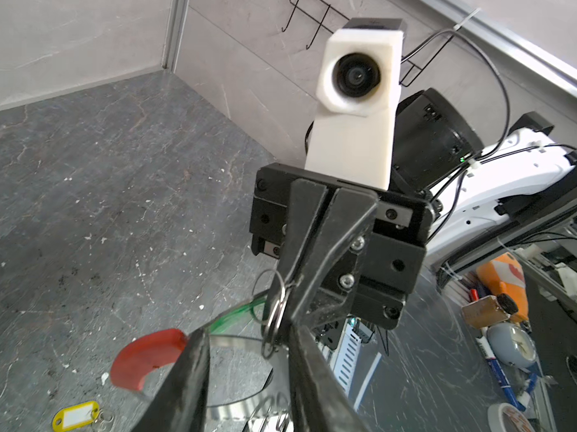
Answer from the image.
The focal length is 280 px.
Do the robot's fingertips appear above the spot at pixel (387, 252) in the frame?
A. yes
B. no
B
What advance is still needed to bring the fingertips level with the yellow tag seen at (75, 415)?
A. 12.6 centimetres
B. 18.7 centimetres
A
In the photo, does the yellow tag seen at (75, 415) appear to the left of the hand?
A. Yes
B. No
A
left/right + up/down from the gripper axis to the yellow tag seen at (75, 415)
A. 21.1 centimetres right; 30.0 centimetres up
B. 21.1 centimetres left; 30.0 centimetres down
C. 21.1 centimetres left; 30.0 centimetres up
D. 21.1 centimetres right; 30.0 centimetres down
B
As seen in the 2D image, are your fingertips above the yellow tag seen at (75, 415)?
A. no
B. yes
B
